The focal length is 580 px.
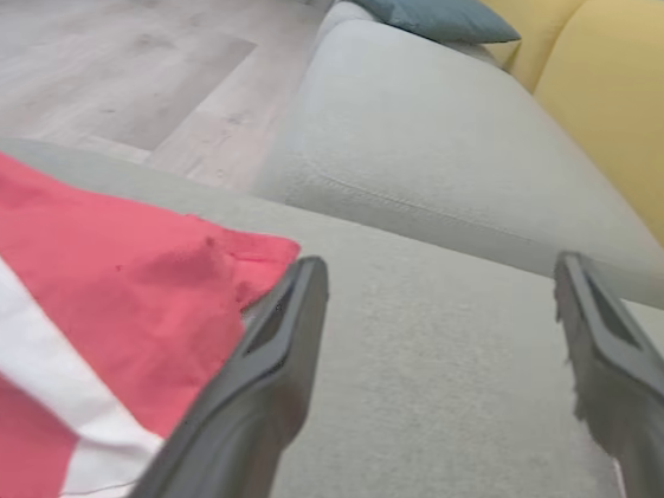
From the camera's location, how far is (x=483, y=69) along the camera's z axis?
1.447m

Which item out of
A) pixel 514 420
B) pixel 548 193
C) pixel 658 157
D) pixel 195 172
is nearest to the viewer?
pixel 514 420

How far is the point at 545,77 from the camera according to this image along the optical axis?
154.7 centimetres

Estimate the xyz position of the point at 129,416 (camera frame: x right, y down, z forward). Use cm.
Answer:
(-7.7, 6.5, 24.2)

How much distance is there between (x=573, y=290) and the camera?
0.088 m

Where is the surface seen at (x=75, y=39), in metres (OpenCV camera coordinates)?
(-0.733, -0.609, 1.784)

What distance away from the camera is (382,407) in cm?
29.6

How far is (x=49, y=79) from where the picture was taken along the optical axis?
148.4 centimetres

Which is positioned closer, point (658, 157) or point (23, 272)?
point (23, 272)

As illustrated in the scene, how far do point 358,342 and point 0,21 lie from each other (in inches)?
70.92

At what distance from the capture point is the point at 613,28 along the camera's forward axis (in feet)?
3.981

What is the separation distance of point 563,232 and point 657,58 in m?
0.570

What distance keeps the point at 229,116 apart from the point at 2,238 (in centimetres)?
138.9

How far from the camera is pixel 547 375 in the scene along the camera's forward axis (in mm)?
350

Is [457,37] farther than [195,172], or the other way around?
[457,37]

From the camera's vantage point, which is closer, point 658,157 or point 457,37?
point 658,157

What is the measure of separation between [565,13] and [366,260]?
1467 millimetres

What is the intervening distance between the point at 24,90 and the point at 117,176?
3.653 feet

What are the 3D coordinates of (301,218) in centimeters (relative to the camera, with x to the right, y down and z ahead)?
(-2.3, -2.5, 47.2)

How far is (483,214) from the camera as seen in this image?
2.163 feet

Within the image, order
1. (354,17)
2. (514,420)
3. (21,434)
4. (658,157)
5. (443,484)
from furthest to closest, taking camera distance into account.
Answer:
1. (354,17)
2. (658,157)
3. (514,420)
4. (443,484)
5. (21,434)

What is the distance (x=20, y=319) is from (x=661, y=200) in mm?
894

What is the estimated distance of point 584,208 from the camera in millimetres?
731
